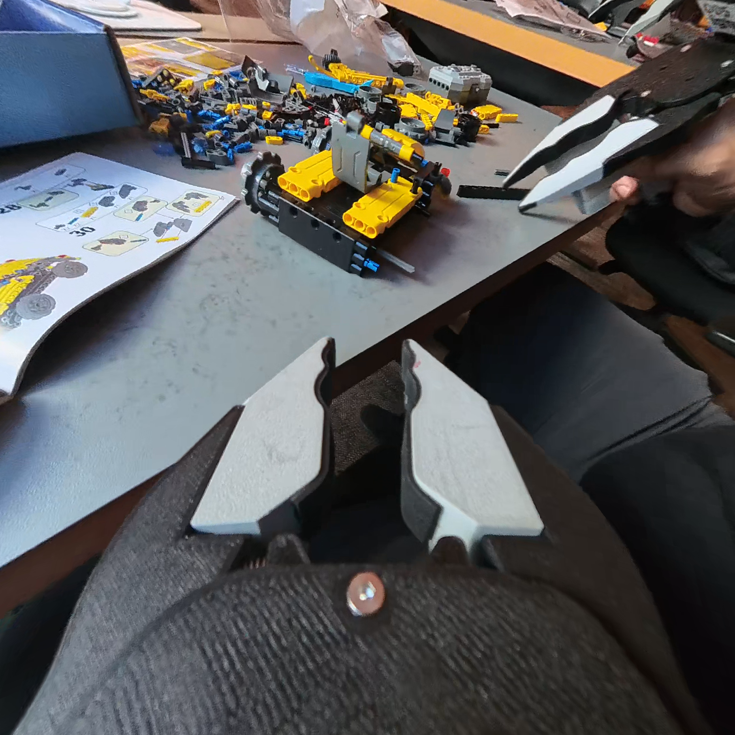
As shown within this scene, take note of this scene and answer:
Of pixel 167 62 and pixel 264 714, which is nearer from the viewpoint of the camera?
pixel 264 714

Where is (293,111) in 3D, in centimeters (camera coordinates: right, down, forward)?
(-7.9, -27.3, 34.5)

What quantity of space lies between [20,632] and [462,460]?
0.526 feet

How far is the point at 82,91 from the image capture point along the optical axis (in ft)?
0.754

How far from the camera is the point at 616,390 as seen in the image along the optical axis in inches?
11.59

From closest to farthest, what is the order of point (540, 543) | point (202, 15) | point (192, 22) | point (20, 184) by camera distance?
point (540, 543)
point (20, 184)
point (192, 22)
point (202, 15)

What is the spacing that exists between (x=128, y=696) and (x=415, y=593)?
0.129 feet

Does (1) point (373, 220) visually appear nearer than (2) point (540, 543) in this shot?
No

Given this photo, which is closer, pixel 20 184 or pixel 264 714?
pixel 264 714

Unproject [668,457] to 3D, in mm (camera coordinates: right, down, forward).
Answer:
(180, 54, 188)

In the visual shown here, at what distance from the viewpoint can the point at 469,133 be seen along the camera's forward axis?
1.290ft

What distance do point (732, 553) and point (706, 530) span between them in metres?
0.013

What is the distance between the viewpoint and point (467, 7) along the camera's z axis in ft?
1.965

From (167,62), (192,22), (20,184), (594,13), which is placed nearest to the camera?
(20,184)

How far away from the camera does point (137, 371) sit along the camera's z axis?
0.472 ft

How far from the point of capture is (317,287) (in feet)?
0.647

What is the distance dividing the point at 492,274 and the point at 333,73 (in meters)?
0.449

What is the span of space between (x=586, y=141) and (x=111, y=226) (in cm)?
39.2

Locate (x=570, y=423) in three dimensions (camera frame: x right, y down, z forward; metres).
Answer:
(0.185, 0.051, 0.287)

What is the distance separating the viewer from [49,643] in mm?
107

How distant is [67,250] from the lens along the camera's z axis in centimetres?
17.0

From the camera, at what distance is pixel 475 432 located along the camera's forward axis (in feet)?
0.276

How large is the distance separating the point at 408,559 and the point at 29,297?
23.2 centimetres
